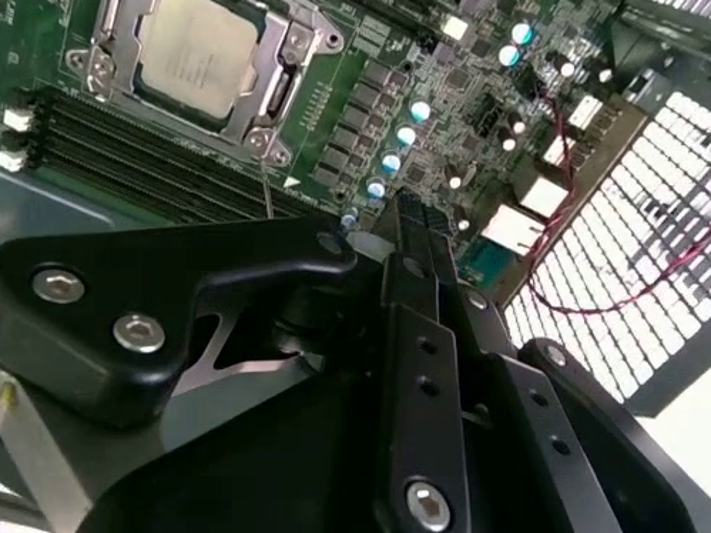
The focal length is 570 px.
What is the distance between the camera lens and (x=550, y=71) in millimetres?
231

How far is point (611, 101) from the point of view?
0.744 ft

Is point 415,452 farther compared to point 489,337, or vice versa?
point 489,337

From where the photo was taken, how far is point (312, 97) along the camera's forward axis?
243 mm

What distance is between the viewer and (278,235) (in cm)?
10.6

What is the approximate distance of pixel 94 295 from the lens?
75 mm

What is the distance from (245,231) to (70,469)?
0.164 feet

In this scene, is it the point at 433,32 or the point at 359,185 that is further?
the point at 359,185

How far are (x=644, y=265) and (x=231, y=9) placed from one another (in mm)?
178

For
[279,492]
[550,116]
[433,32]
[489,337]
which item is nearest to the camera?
[279,492]

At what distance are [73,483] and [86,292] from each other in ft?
0.08

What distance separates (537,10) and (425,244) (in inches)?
5.47

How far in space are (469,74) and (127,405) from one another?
0.676ft

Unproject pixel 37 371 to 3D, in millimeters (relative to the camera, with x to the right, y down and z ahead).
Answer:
(-39, 13, 70)

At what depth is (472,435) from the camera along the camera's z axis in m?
0.09

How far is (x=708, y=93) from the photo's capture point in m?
0.18

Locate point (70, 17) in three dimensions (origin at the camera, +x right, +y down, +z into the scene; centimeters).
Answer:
(-11.6, -10.2, 23.2)

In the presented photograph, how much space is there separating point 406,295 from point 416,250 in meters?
0.03

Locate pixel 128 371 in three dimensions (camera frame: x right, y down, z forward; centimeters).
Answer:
(-2.7, 1.2, 6.7)

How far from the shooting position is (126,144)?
0.844 ft

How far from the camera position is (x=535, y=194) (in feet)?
0.76

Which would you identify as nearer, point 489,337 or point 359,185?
point 489,337

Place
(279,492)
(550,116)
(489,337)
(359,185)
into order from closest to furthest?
(279,492)
(489,337)
(550,116)
(359,185)
